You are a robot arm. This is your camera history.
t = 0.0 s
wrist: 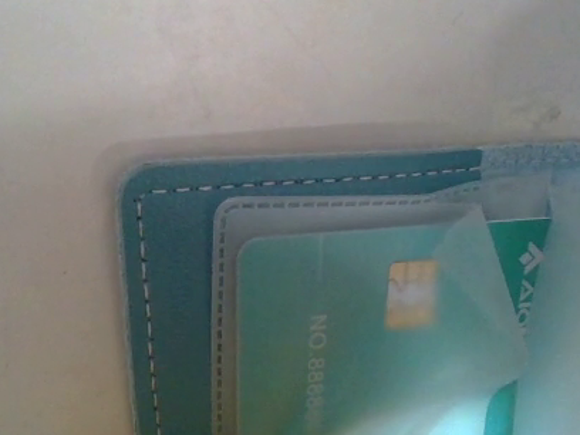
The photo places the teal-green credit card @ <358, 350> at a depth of 8.8 centimetres.
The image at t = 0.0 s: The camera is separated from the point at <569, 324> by 9.9 centimetres.
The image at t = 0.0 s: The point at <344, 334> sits 8.6 centimetres from the camera.
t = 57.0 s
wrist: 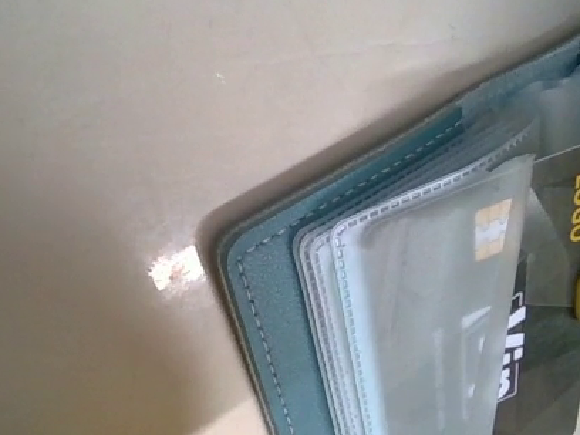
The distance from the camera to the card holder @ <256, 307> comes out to 9.3 centimetres.
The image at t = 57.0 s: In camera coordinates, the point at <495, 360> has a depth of 12.2 centimetres.
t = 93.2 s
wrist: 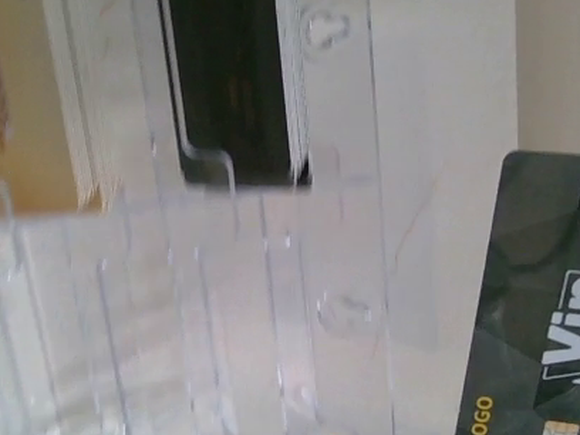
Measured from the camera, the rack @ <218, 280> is 27.1 centimetres away.
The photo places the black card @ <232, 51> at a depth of 16.5 centimetres.
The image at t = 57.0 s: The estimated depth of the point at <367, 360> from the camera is 10.5 centimetres.
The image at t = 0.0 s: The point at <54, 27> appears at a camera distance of 6.5 centimetres.
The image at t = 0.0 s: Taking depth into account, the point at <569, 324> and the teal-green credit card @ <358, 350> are 4.0 centimetres apart.
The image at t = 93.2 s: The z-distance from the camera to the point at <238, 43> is 16.4 centimetres.
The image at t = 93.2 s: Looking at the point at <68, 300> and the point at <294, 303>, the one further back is the point at <294, 303>.
